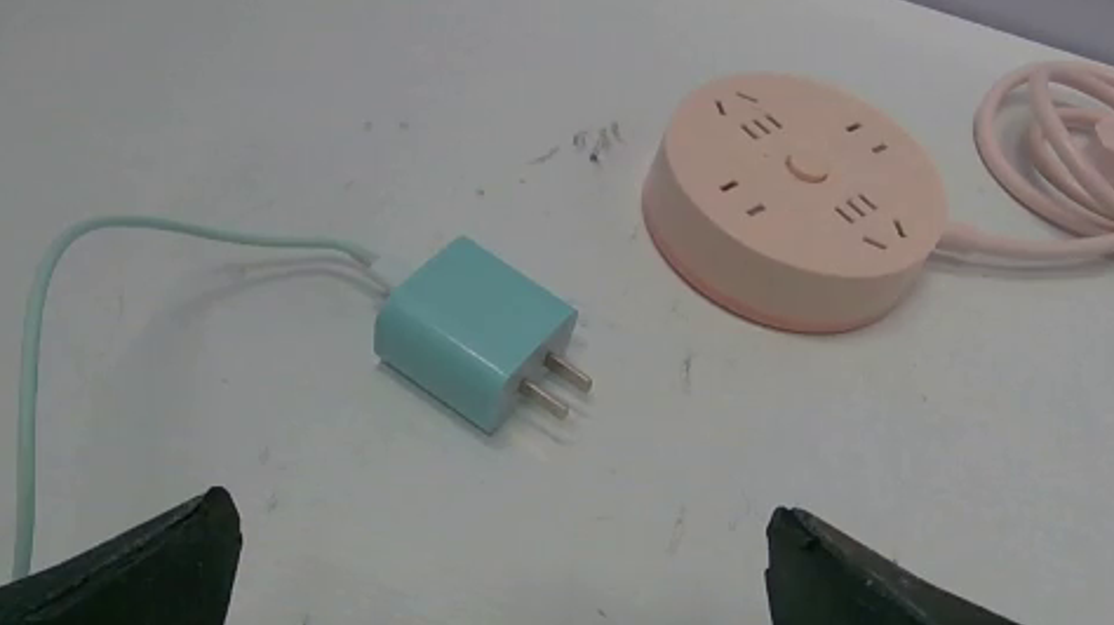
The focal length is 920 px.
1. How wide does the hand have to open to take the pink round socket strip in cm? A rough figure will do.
My estimate is 9 cm.
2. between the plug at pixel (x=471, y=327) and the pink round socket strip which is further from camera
The pink round socket strip, by depth.
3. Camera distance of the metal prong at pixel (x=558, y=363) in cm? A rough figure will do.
That's 27 cm.
